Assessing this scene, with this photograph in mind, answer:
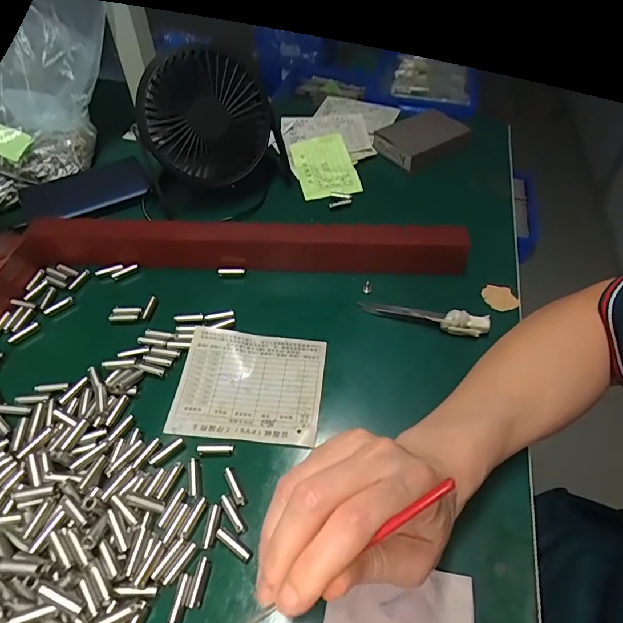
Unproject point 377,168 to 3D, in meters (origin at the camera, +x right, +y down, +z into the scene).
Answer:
(0.081, -0.174, 0.522)

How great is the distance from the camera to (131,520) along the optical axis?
263 millimetres

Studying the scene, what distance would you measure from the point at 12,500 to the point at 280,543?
0.657 feet

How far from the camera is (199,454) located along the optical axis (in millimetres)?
297

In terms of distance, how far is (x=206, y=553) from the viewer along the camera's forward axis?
10.12 inches

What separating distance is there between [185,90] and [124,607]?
1.360ft

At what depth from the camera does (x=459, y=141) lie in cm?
45.8

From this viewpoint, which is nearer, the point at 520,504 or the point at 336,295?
the point at 520,504

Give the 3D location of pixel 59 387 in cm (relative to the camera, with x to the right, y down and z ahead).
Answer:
(-19.0, 5.8, 32.9)

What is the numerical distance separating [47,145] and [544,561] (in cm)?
64.8

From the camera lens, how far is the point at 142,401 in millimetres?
326

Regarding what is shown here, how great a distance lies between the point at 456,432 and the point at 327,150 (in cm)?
37.7

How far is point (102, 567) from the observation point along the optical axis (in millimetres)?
247

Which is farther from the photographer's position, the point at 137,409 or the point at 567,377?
the point at 137,409

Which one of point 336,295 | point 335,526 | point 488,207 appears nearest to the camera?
point 335,526

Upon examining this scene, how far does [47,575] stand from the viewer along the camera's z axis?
0.240 metres

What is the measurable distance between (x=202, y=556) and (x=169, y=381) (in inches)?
5.14

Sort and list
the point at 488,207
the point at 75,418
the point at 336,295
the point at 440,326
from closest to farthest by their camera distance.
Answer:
1. the point at 75,418
2. the point at 440,326
3. the point at 336,295
4. the point at 488,207

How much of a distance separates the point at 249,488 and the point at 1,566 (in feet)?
0.451

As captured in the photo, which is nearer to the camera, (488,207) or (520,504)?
(520,504)

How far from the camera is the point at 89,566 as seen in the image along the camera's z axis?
0.808 ft

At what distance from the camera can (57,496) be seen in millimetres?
269

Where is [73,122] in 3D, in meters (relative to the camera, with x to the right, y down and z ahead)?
(-0.273, -0.217, 0.500)
